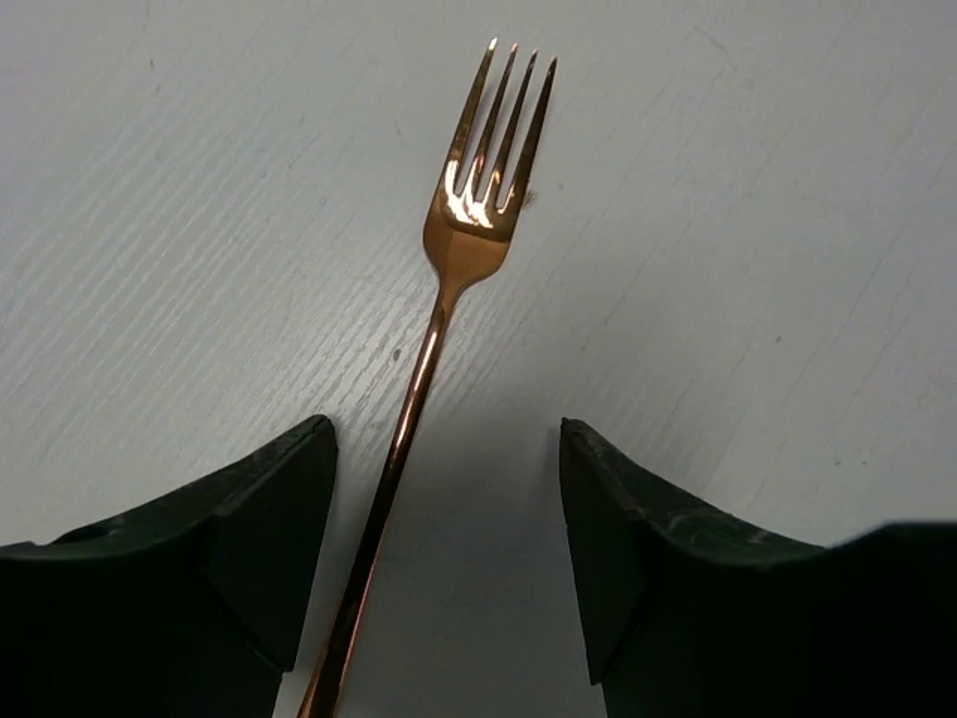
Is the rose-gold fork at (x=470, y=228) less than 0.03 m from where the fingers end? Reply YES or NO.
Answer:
NO.
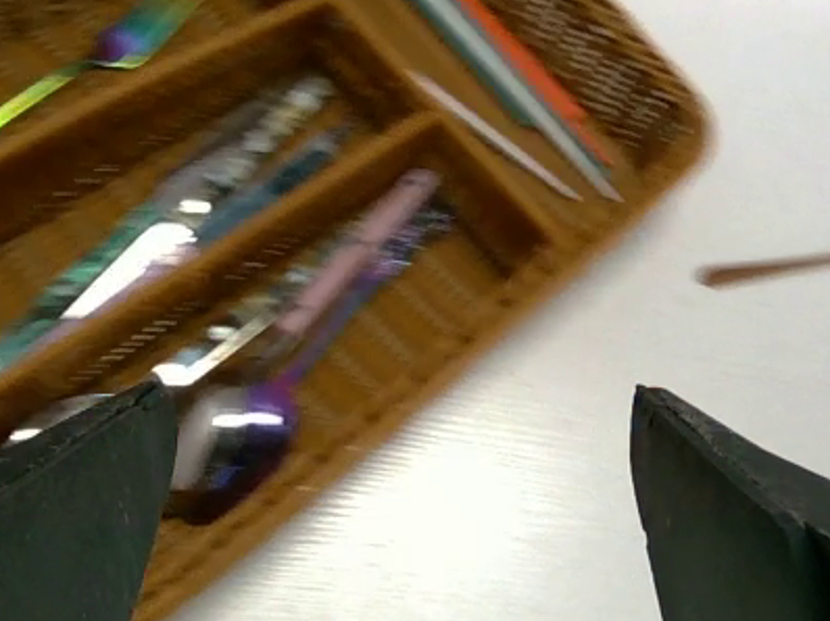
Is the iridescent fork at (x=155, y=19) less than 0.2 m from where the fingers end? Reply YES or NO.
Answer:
NO.
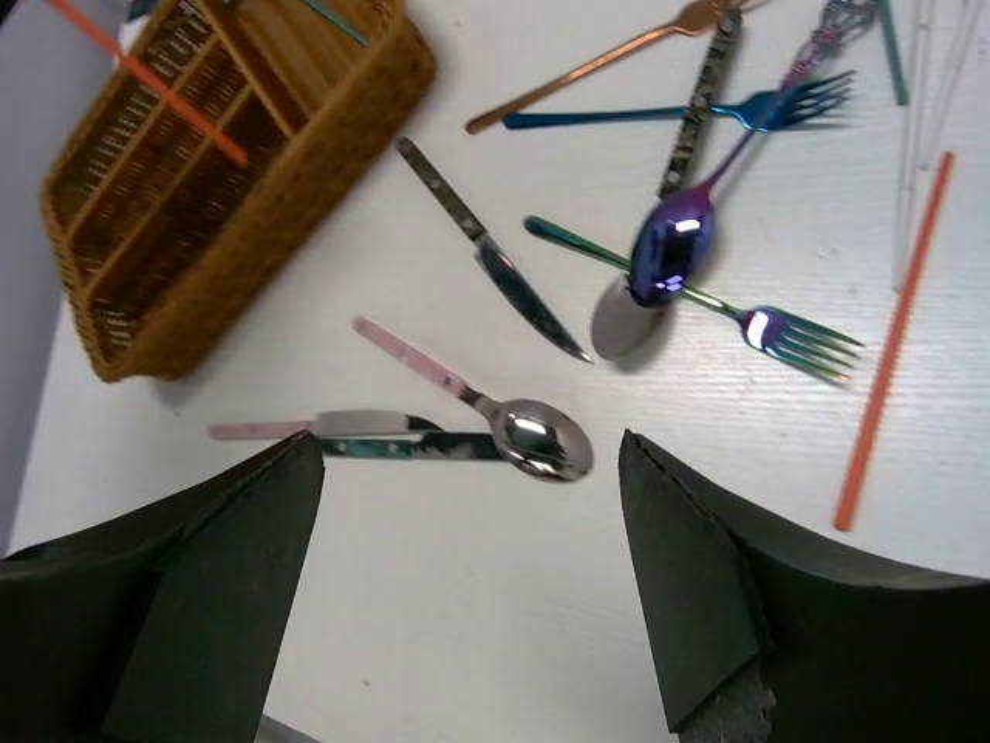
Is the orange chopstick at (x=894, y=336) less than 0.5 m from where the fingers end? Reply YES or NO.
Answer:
YES.
